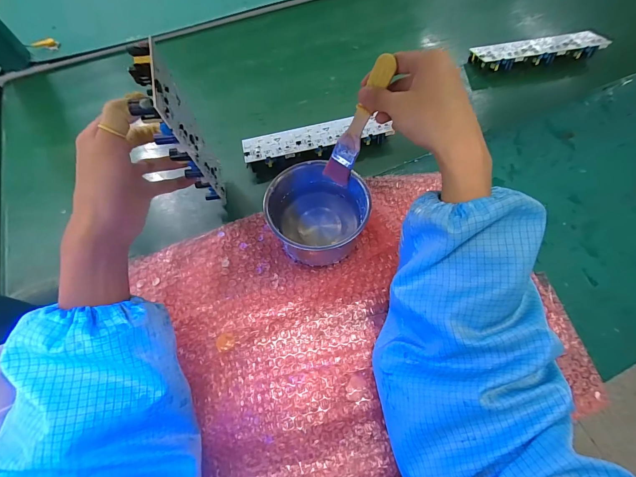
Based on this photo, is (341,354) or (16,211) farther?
(16,211)

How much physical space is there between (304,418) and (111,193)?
279 mm

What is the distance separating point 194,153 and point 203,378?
24.1 cm

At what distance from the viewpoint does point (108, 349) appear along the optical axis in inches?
9.32

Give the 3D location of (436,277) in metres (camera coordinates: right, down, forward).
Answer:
(0.104, 0.034, 0.272)

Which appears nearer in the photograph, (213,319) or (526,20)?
(213,319)

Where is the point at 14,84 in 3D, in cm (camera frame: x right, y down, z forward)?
(-58.1, -29.5, 61.3)

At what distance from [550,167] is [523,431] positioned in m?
0.388

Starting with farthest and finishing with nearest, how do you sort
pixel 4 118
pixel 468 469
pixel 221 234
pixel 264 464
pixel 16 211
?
pixel 4 118 > pixel 16 211 > pixel 221 234 > pixel 264 464 > pixel 468 469

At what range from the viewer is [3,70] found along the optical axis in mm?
603

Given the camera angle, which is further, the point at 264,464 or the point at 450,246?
the point at 264,464

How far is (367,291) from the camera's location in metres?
0.373

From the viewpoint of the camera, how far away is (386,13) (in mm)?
695

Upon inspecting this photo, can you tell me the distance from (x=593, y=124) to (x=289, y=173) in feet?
1.671

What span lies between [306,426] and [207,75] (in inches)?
22.80

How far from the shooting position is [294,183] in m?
0.403

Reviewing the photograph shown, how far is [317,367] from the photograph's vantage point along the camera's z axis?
34.3 centimetres

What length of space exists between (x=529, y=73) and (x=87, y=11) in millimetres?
986

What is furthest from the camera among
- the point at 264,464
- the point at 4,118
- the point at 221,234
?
the point at 4,118

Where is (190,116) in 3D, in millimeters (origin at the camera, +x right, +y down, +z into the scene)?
(-133, -128, 330)

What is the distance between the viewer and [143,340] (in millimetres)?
255

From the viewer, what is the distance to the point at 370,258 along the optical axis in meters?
0.398

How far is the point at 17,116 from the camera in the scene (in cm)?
57.6
